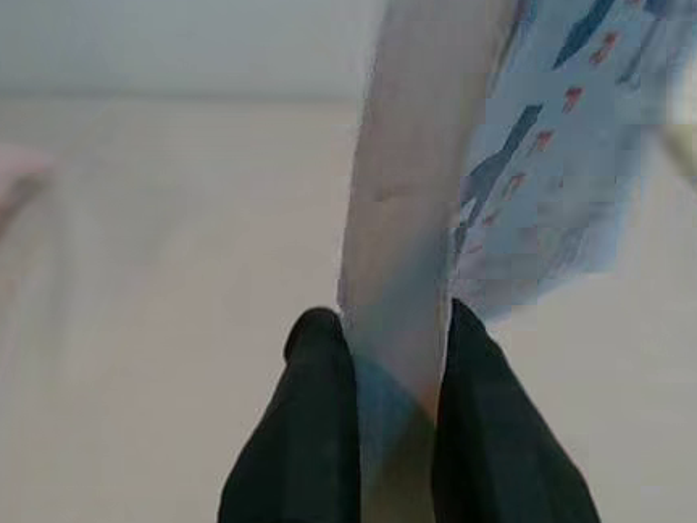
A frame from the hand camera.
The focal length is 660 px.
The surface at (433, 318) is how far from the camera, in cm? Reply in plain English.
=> Looks like 7.3 cm.
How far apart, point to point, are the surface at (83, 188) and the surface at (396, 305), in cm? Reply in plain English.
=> I get 91.4 cm.
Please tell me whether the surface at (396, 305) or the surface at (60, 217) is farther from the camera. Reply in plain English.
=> the surface at (60, 217)
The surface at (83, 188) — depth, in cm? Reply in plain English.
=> Around 90.2 cm.
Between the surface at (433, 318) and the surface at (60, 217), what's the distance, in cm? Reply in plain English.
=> Somewhere around 87.6 cm.
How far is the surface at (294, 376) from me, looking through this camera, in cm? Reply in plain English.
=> About 7.2 cm from the camera.
